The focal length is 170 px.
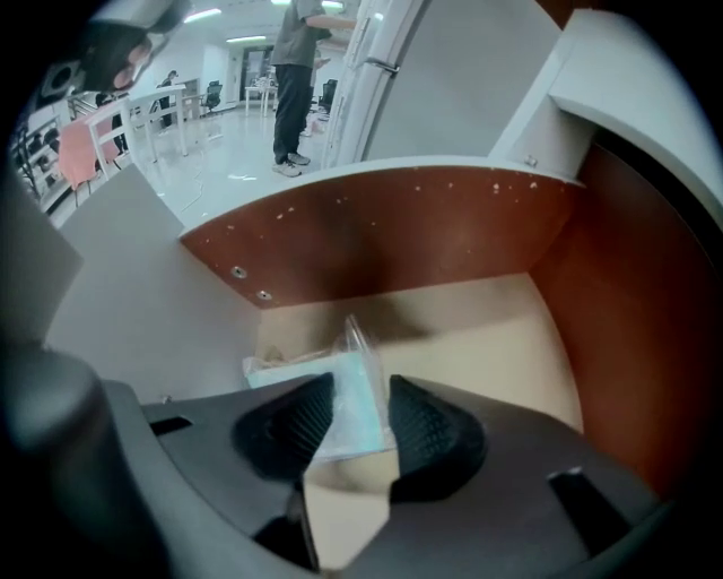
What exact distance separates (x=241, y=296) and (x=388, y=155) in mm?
405

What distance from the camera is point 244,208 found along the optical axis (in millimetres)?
73

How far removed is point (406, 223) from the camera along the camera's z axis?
3.48 inches

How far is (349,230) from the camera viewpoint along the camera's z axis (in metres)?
0.09

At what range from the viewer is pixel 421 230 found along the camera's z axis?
0.302ft

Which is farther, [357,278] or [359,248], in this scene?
[357,278]

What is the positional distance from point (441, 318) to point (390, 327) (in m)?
0.04

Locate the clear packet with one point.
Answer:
(357, 352)

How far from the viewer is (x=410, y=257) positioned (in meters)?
0.11

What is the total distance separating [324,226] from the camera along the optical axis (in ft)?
0.29

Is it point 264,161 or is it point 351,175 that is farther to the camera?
point 264,161

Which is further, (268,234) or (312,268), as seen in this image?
(312,268)

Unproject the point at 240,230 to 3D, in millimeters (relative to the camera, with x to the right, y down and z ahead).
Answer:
(-70, -35, 83)

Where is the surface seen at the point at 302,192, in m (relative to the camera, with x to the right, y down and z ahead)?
(-0.028, -0.046, 0.071)

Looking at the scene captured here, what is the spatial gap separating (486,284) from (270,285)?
0.18 meters

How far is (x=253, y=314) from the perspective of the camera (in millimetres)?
146

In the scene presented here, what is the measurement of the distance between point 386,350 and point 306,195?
0.11 m

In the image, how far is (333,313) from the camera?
14.1cm
